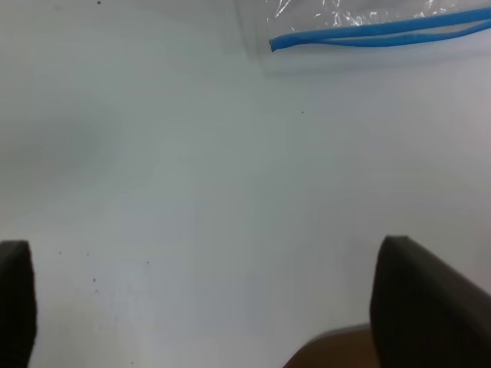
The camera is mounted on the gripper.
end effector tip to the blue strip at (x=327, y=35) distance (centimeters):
35.6
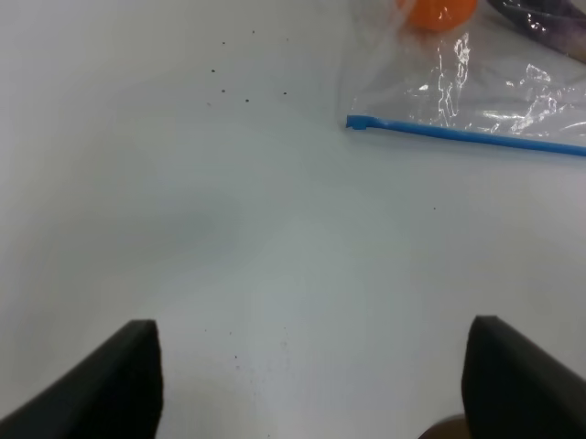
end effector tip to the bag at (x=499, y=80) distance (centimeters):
41.7
